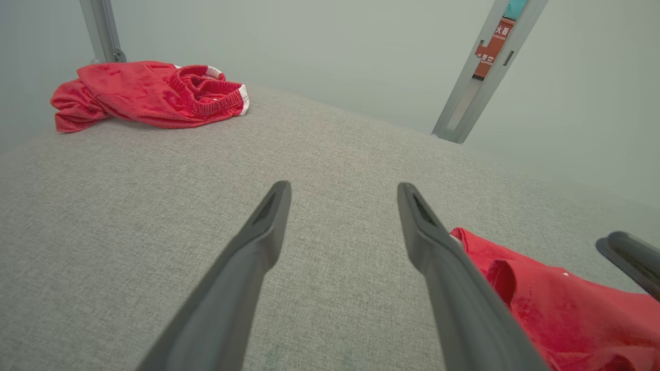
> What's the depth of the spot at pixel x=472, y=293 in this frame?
about 2.4 in
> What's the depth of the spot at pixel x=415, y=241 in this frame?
about 3.2 in
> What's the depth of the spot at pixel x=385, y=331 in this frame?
about 7.7 in
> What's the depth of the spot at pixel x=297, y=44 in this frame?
about 26.3 in
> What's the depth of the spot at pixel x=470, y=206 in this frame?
about 12.1 in
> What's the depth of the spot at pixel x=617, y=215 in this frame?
about 14.8 in
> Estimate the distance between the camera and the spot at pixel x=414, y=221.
about 3.2 in
